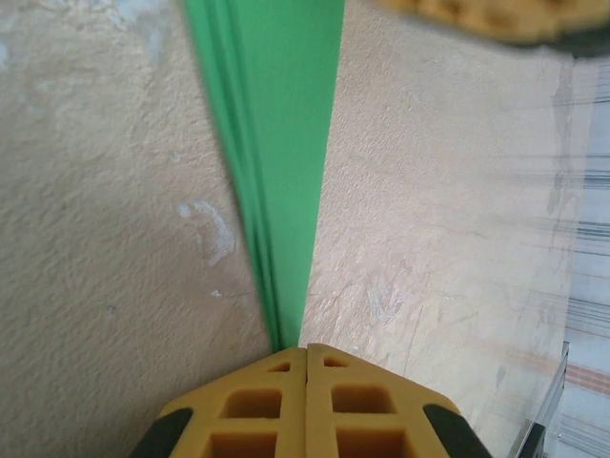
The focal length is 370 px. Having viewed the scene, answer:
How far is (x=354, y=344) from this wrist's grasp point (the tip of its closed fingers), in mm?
28

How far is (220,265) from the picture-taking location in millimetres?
76

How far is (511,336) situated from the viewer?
278 millimetres

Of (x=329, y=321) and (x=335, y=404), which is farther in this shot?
(x=329, y=321)

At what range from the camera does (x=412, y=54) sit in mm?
122

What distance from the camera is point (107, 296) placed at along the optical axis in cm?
6.0

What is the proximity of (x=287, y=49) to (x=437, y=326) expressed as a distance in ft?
0.446

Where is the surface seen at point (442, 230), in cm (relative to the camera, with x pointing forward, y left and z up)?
(15.8, -6.0, -0.2)

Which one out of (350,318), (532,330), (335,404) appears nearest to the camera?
(335,404)

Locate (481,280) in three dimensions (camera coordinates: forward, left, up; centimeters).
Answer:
(20.6, -10.1, -3.0)

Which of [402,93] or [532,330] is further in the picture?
[532,330]

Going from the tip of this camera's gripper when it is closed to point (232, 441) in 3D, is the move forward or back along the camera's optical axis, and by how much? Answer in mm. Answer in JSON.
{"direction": "back", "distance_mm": 34}

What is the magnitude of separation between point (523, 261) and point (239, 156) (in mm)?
275

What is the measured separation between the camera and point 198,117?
0.069 m

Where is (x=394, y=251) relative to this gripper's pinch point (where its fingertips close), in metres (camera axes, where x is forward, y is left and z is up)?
(0.035, -0.031, 0.026)

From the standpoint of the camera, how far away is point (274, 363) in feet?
0.267

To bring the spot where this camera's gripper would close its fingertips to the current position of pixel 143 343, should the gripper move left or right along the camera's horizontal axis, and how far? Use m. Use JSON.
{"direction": "left", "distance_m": 0.029}

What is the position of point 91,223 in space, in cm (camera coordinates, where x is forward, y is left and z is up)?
(5.7, 3.3, 0.0)

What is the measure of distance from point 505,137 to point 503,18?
0.148m

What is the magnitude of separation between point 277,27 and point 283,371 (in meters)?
0.072

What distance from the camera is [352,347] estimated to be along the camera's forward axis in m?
0.116

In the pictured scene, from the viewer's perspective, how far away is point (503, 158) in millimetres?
211

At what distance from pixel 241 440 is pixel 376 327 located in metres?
0.075

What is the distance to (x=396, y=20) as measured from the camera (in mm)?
113

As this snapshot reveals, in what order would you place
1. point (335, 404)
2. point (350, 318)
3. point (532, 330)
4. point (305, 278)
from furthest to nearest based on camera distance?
1. point (532, 330)
2. point (350, 318)
3. point (305, 278)
4. point (335, 404)

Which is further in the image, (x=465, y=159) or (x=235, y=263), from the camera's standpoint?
(x=465, y=159)

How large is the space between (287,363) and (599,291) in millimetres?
620
